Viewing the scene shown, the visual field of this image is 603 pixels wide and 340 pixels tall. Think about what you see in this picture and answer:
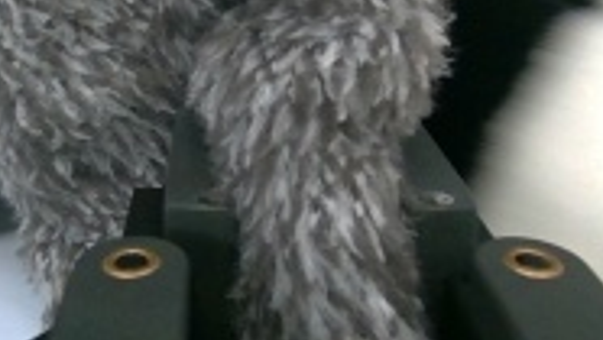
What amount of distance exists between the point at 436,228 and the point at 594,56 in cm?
16.9

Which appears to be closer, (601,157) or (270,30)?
(270,30)

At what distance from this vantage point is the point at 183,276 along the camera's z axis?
70 millimetres

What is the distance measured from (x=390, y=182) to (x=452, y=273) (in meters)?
0.012

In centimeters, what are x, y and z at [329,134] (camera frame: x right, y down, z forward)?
(0.3, -0.4, 8.0)

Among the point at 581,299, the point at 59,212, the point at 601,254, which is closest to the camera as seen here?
the point at 581,299

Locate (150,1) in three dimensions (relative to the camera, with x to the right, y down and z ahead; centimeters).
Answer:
(-2.1, -2.4, 9.6)

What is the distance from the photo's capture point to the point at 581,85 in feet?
0.729

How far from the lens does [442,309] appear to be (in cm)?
8.1

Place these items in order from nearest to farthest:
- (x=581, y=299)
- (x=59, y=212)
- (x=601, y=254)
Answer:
(x=581, y=299)
(x=59, y=212)
(x=601, y=254)

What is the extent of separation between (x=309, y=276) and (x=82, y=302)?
24mm

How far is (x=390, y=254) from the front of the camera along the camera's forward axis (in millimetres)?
78

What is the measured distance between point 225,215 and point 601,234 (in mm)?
154

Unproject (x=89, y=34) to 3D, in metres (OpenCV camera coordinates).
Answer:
(-0.030, -0.019, 0.097)

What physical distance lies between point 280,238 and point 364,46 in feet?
0.078

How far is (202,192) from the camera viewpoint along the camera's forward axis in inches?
3.23

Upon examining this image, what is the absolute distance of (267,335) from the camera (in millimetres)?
80

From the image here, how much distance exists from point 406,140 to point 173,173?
0.031m

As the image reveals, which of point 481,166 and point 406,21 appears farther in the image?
point 481,166

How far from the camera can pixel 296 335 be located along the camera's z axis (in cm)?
7.7

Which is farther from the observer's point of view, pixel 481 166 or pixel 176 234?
pixel 481 166

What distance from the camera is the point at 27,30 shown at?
0.314 feet

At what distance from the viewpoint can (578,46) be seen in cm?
22.8
